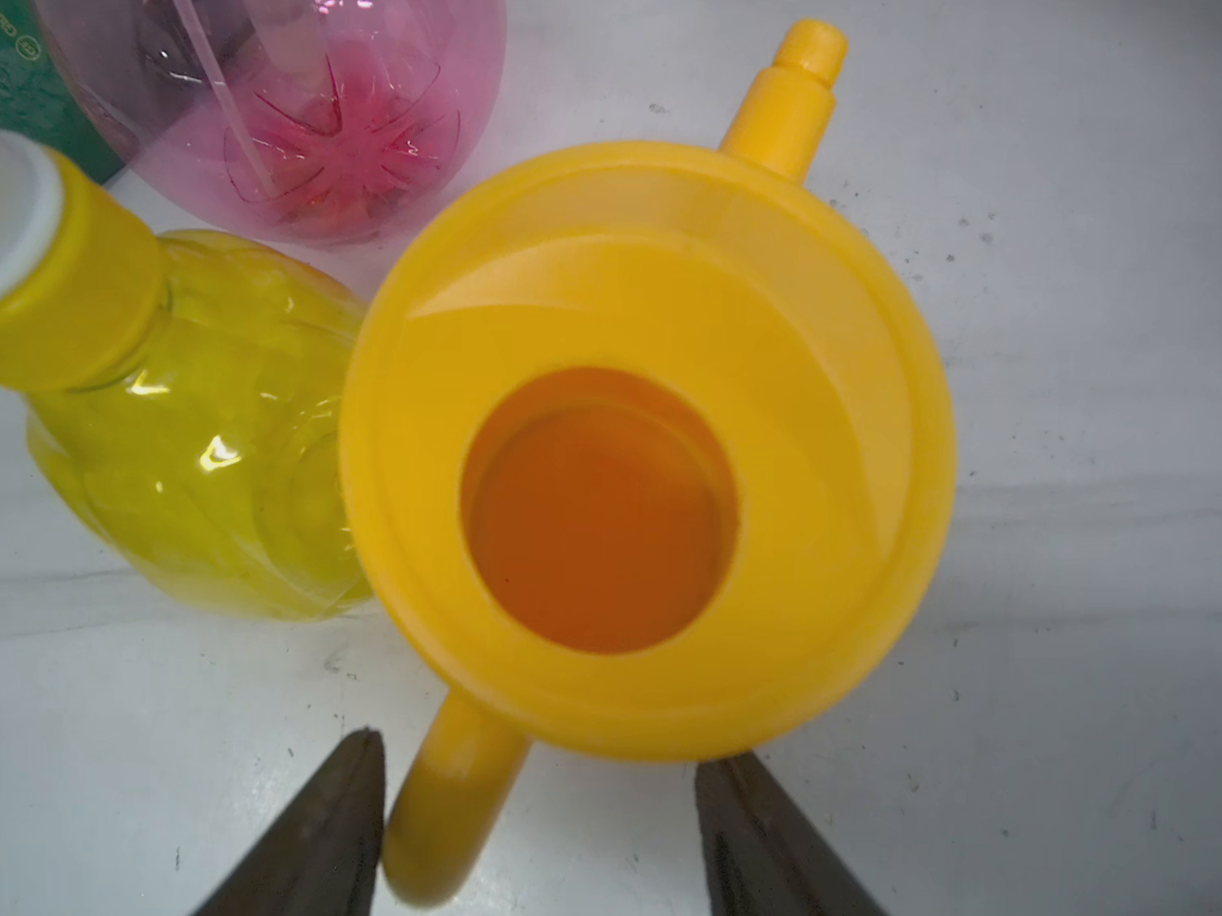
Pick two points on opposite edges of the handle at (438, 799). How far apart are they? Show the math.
Physical span ≈ 1.5 cm
Endpoints: (404, 783), (492, 825)
Apparent span = sqrt((492 - 404)^2 + (825 - 783)^2) = 98 px
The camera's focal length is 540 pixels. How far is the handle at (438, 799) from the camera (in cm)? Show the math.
Depth = focal length * physical span / apparent span = 540 * 1.5 / 98 = 8.3 cm
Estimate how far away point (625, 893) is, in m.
0.167
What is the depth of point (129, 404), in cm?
9.3
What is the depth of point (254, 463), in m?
0.107
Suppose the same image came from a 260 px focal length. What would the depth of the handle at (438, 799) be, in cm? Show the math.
Depth = focal length * physical span / apparent span = 260 * 1.5 / 98 = 4.0 cm
